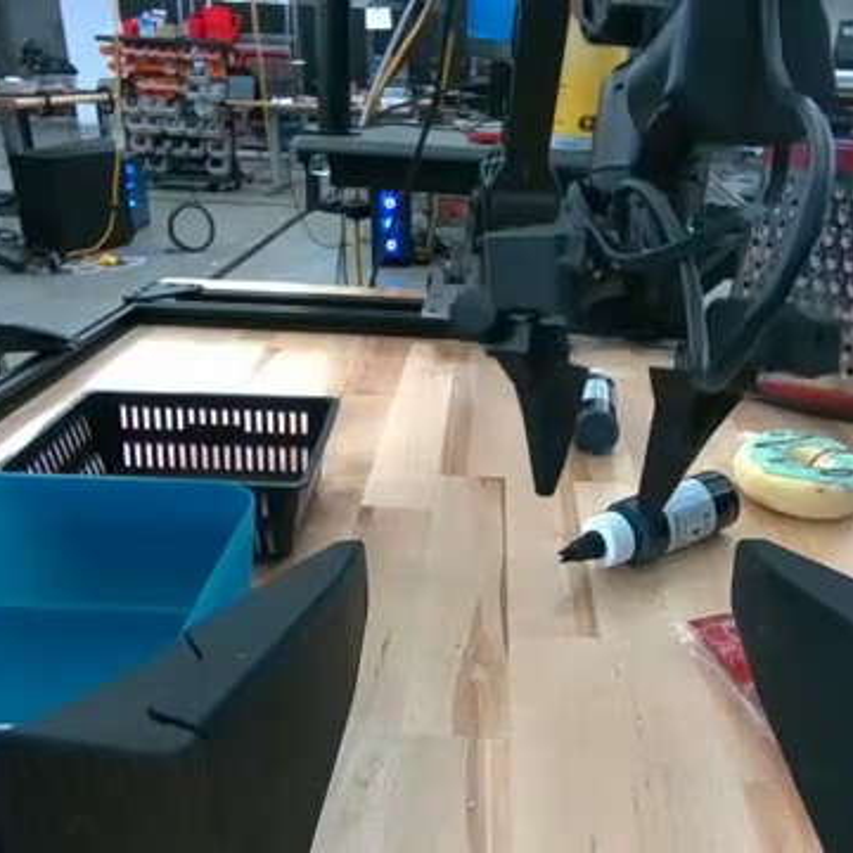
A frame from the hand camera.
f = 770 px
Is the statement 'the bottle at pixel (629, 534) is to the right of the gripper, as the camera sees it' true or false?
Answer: True
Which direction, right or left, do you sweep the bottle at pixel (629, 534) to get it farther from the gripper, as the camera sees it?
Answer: Right
